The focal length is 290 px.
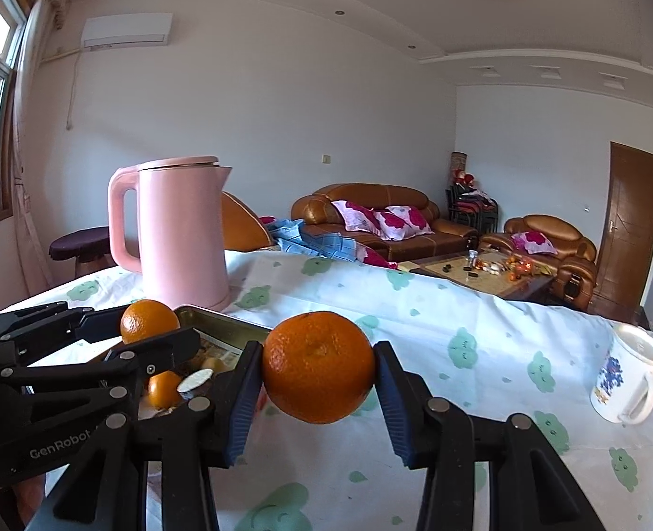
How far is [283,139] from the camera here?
2.588m

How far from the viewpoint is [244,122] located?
2323 mm

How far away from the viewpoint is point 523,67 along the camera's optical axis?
2.454m

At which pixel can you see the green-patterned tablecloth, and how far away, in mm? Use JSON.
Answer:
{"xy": [477, 340], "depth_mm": 347}

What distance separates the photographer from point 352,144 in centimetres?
305.2

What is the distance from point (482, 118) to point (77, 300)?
496.0 cm

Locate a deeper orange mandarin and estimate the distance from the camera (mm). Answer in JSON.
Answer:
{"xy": [317, 366], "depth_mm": 97}

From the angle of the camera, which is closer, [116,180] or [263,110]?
[116,180]

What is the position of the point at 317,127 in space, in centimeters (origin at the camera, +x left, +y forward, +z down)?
(8.1, 275.9, -141.9)

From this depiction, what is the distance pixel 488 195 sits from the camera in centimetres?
381.2

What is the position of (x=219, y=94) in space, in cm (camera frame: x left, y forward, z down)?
(92.4, 210.7, -151.4)

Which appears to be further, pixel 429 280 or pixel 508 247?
pixel 508 247

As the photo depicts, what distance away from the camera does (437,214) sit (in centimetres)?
363.4

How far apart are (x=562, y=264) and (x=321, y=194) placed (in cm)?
273.4

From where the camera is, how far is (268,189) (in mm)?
2640

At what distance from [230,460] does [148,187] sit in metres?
0.378

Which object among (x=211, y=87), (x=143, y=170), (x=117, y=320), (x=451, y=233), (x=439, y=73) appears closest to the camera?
(x=117, y=320)

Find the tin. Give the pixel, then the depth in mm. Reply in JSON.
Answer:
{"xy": [223, 321], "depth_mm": 315}

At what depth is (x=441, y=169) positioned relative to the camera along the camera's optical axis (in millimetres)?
4045

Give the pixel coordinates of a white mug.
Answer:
(626, 383)

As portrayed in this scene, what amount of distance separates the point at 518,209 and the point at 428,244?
2.023 m
